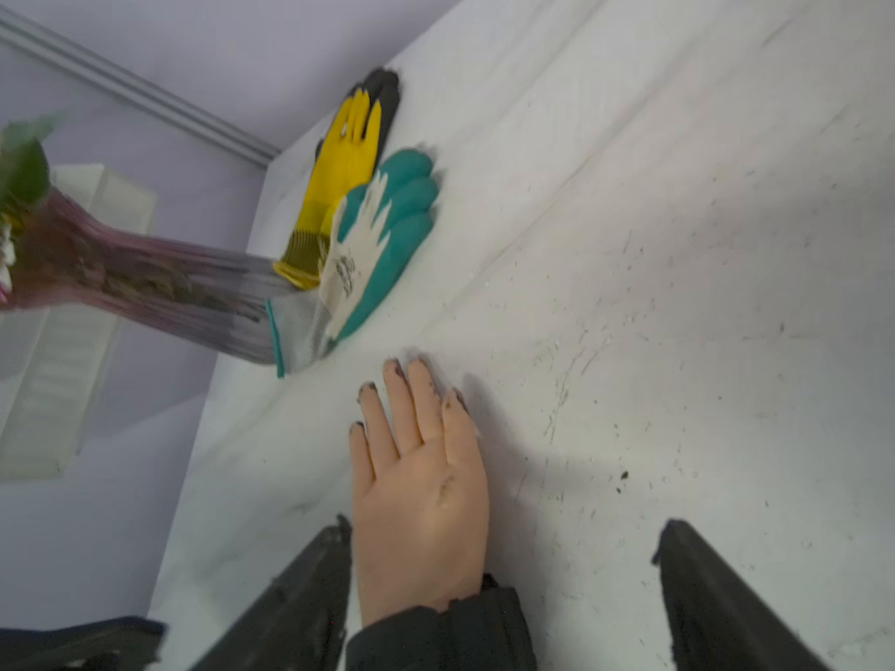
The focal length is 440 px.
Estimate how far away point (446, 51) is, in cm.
40.6
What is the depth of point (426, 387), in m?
0.271
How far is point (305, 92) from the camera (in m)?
0.618
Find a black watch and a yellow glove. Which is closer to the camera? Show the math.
Black watch: at (423, 649), depth ≈ 17.8 cm
Yellow glove: at (349, 147), depth ≈ 45.8 cm
Depths: 17.8 < 45.8
Closer to the camera: black watch
